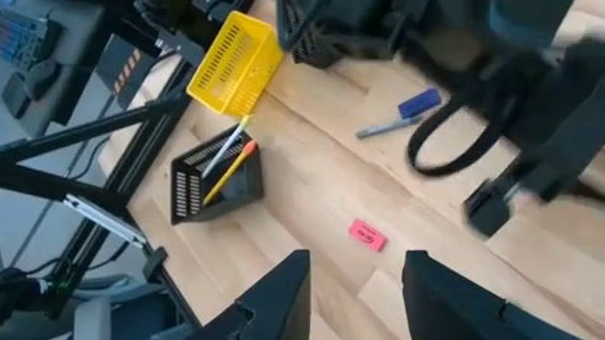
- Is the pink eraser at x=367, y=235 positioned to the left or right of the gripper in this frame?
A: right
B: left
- A
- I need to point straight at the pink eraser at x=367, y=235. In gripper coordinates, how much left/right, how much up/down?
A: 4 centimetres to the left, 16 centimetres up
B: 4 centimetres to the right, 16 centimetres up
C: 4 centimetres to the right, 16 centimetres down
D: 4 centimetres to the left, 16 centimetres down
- C
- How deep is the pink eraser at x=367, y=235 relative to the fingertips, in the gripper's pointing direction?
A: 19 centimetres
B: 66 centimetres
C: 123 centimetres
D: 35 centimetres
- D
